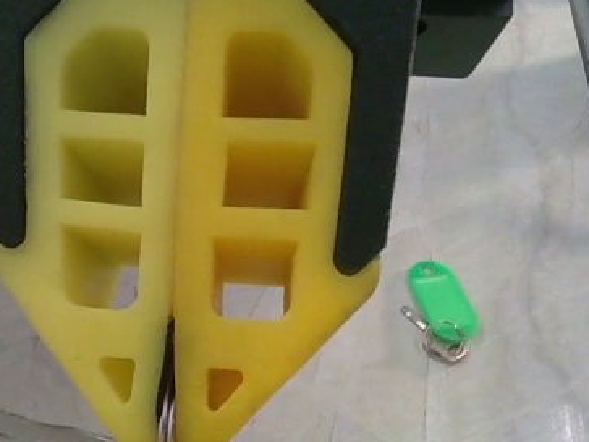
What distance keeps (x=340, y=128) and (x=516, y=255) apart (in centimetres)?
28.1

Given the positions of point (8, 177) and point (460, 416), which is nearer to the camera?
point (8, 177)

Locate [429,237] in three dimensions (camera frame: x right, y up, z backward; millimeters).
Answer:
(69, -9, -342)

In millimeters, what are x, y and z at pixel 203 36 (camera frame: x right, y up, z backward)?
(-11, 21, -74)

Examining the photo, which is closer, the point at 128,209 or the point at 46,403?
the point at 128,209

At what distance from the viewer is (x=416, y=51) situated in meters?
0.125

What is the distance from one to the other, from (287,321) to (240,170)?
0.065ft

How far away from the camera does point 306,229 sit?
3.06 inches

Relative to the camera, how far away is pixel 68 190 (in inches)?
3.05

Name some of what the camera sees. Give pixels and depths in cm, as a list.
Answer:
- green key (439, 305): 31.0 cm

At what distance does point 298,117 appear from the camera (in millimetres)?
85

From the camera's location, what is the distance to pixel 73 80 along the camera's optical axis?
7.7 centimetres

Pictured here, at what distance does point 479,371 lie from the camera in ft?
0.960

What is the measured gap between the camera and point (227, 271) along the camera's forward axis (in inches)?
3.36

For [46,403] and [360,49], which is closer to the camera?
[360,49]

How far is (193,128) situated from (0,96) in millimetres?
24

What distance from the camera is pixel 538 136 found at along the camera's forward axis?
1.280 feet

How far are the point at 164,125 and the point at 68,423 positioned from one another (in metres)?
0.237
